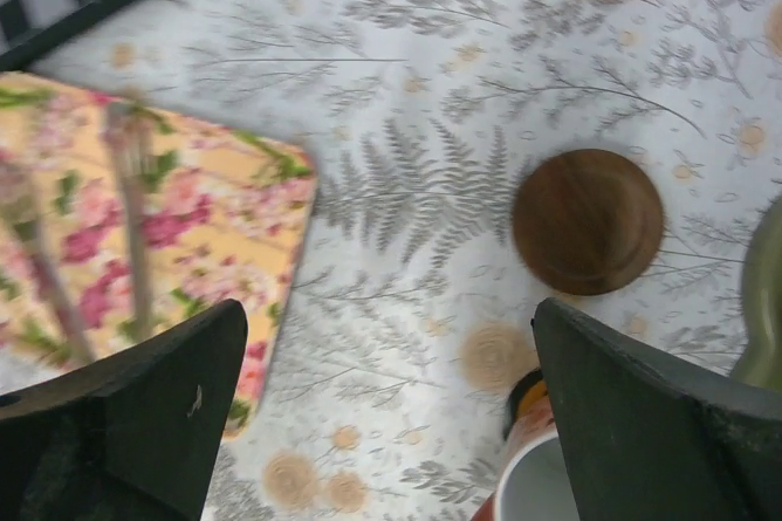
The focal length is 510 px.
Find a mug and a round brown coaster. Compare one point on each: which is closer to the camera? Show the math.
Mug: pixel (534, 494), depth ≈ 24.7 cm
Round brown coaster: pixel (589, 207), depth ≈ 31.0 cm
Comparison: 24.7 < 31.0
Answer: mug
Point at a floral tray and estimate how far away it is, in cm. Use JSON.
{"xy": [231, 180], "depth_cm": 36.6}
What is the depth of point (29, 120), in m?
0.41
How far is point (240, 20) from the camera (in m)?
0.37
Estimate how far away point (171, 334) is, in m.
0.11
